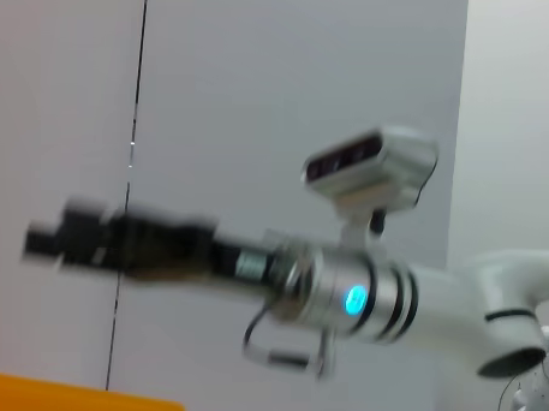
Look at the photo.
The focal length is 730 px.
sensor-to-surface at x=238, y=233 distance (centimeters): 90.1
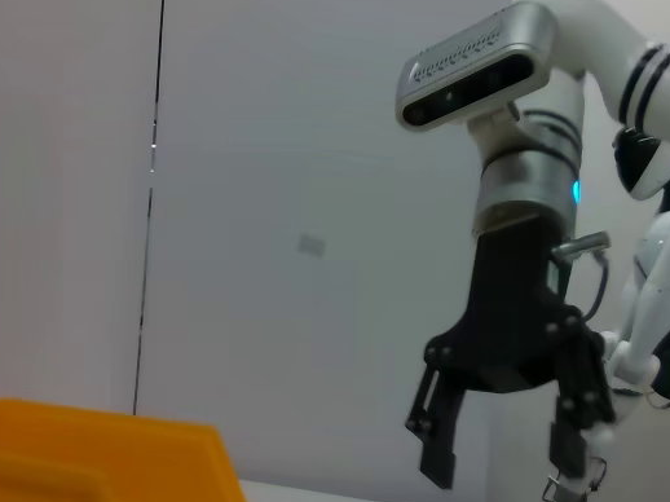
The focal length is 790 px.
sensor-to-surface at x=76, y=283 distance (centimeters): 78.0
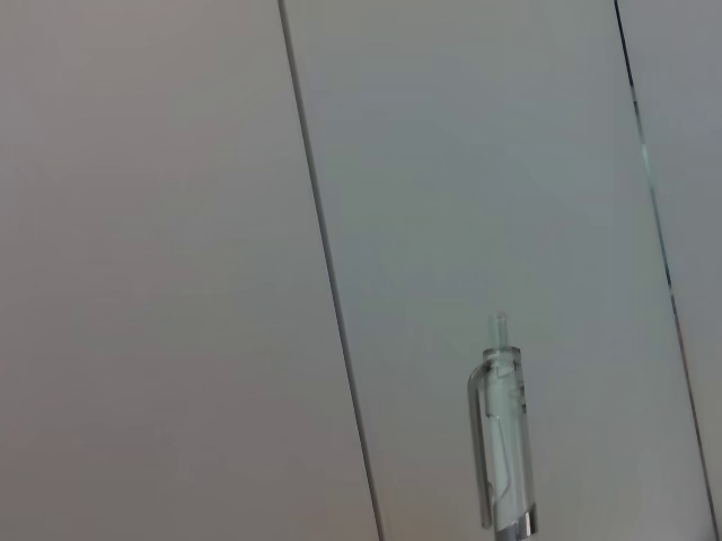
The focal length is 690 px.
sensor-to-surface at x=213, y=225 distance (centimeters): 35.6
